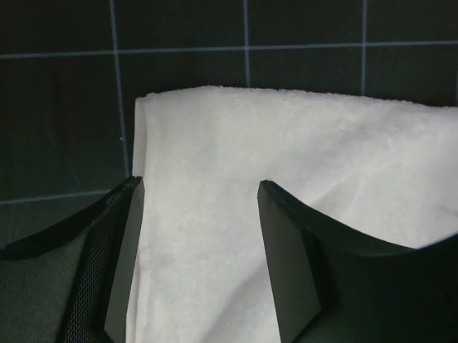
- From the tips of the fingers, how far forward along the approach axis is the white towel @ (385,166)?
- Approx. 9.3 cm.
- What left-right shift would put the TCP in line with the white towel?
- About 16.7 cm right, I think.
